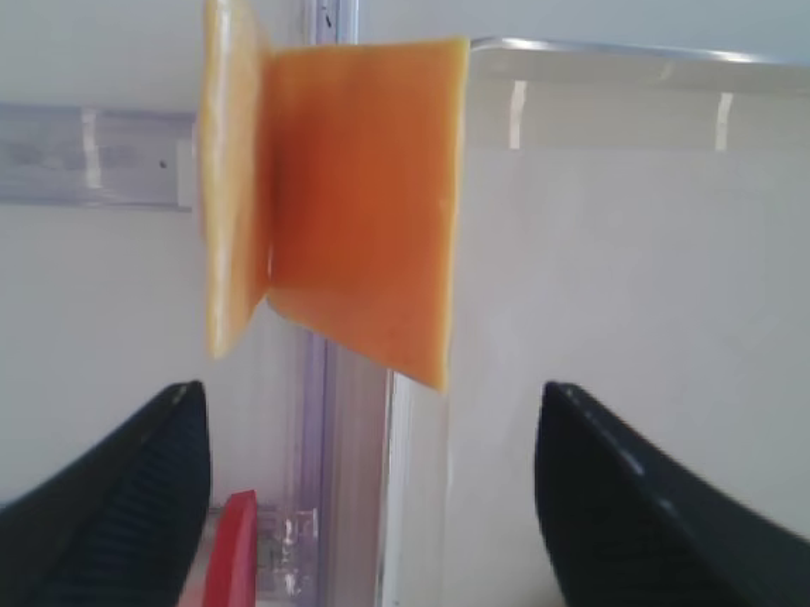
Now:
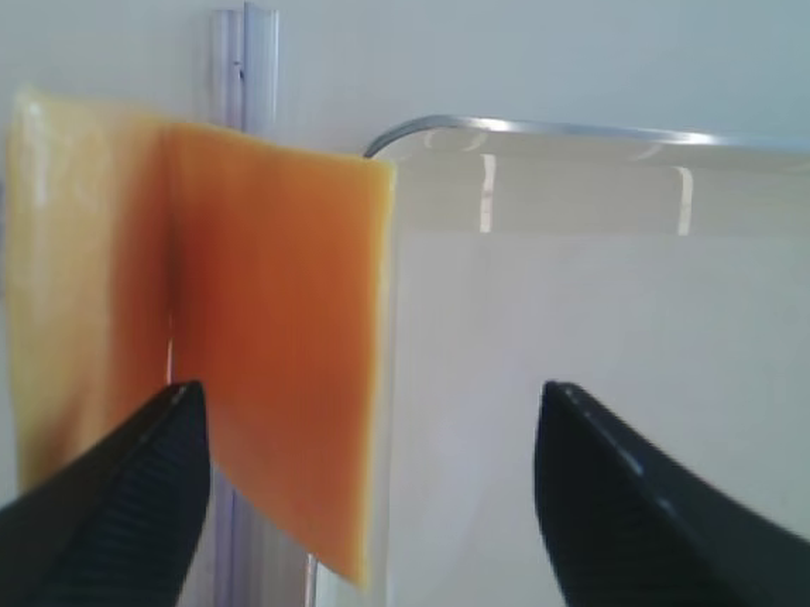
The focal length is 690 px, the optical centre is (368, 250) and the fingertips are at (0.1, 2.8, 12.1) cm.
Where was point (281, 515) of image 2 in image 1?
[370, 346]
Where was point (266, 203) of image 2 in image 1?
[362, 95]
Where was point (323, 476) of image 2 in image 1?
[410, 301]
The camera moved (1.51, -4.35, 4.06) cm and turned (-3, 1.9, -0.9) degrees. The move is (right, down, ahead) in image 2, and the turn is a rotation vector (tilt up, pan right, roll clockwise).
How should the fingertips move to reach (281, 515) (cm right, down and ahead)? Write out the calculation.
Match in image 1: (370, 346)
Lens distortion: small
With the camera's turn undone = (370, 346) rotated by (3, -1.9, 0.9) degrees = (346, 309)
Shift in y = 309 − 515 = -206 px
Pixels from centre = 309 − 250 = 59 px
Depth = (focal length × move down − pixels from centre × move ahead) / shift = (690 × (-4.35) − 59 × 4.06) / (-206) = (-3001.5 − 239.54) / (-206) = -3241.04 / (-206) = 15.7 cm
Right of the camera = (x − centre x) × depth / focal length = (281 − 368) × 15.7 / 690 = -2.0 cm
Down from the camera = (y − centre y) × depth / focal length = (515 − 250) × 15.7 / 690 = 6.0 cm
From the fingertips = (right, down, depth) − fingertips = (-2.0, 6.0, 15.7) − (0.1, 2.8, 12.1) = (-2.1, 3.2, 3.6) cm
If I closed now, would that point be between the fingertips? no
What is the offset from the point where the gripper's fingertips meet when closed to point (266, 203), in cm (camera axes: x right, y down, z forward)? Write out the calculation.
Match in image 1: (362, 95)
Lens distortion: small
With the camera's turn undone = (362, 95) rotated by (3, -1.9, 0.9) degrees = (342, 56)
Shift in y = 56 − 203 = -147 px
Pixels from centre = 56 − 250 = -194 px
Depth = (focal length × move down − pixels from centre × move ahead) / shift = (690 × (-4.35) − (-194) × 4.06) / (-147) = (-3001.5 − (-787.64)) / (-147) = -2213.86 / (-147) = 15.1 cm
Right of the camera = (x − centre x) × depth / focal length = (266 − 368) × 15.1 / 690 = -2.2 cm
Down from the camera = (y − centre y) × depth / focal length = (203 − 250) × 15.1 / 690 = -1.0 cm
From the fingertips = (right, down, depth) − fingertips = (-2.2, -1.0, 15.1) − (0.1, 2.8, 12.1) = (-2.3, -3.8, 3.0) cm
If I closed now, would that point be between the fingertips? no
